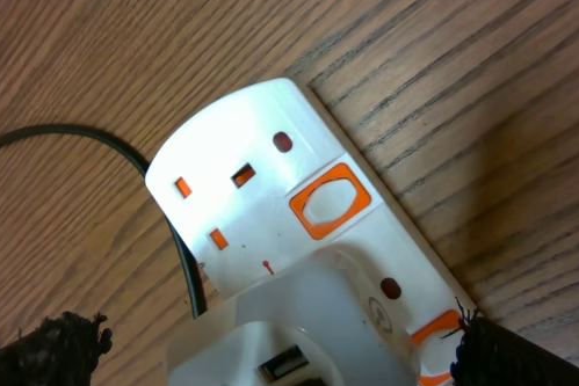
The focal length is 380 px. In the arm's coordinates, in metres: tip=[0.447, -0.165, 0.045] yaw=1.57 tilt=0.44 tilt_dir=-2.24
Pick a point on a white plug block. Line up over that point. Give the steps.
White plug block: at (320, 285)
Where the gripper would land: (281, 336)
Offset right in the image: about 0.010 m
Offset up in the image: about 0.015 m
Image right, in the arm's axes = (cos(yaw), sin(yaw)) = (cos(1.57), sin(1.57)) = (0.001, 1.000)
Image up, in the arm's axes = (-sin(yaw), cos(yaw)) = (-1.000, 0.001)
Move = offset right * image right + offset up * image up = 0.010 * (0.001, 1.000) + 0.015 * (-1.000, 0.001) = (-0.015, 0.010) m
Target = tip + move = (0.447, -0.165) + (-0.015, 0.010) = (0.432, -0.155) m
Distance to move = sqrt((-0.015)^2 + 0.010^2) = 0.018 m
Lined up before the move (within 0.02 m)? 0.018 < 0.02, so yes
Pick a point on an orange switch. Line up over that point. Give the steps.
Orange switch: at (323, 202)
Where the gripper would land: (281, 336)
Offset right in the image: about 0.003 m
Offset up in the image: about 0.030 m
Image right, in the arm's axes = (cos(yaw), sin(yaw)) = (cos(1.57), sin(1.57)) = (0.001, 1.000)
Image up, in the arm's axes = (-sin(yaw), cos(yaw)) = (-1.000, 0.001)
Move = offset right * image right + offset up * image up = 0.003 * (0.001, 1.000) + 0.030 * (-1.000, 0.001) = (-0.030, 0.003) m
Target = tip + move = (0.447, -0.165) + (-0.030, 0.003) = (0.417, -0.162) m
Distance to move = sqrt((-0.030)^2 + 0.003^2) = 0.030 m
Lined up before the move (within 0.02 m)? 0.030 >= 0.02, so no
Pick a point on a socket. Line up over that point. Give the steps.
Socket: at (252, 143)
Where the gripper would land: (281, 336)
Offset right in the image: about -0.020 m
Offset up in the image: about 0.048 m
Image right, in the arm's axes = (cos(yaw), sin(yaw)) = (cos(1.57), sin(1.57)) = (0.001, 1.000)
Image up, in the arm's axes = (-sin(yaw), cos(yaw)) = (-1.000, 0.001)
Move = offset right * image right + offset up * image up = -0.020 * (0.001, 1.000) + 0.048 * (-1.000, 0.001) = (-0.048, -0.020) m
Target = tip + move = (0.447, -0.165) + (-0.048, -0.020) = (0.399, -0.185) m
Distance to move = sqrt((-0.048)^2 + (-0.020)^2) = 0.052 m
Lined up before the move (within 0.02 m)? 0.052 >= 0.02, so no
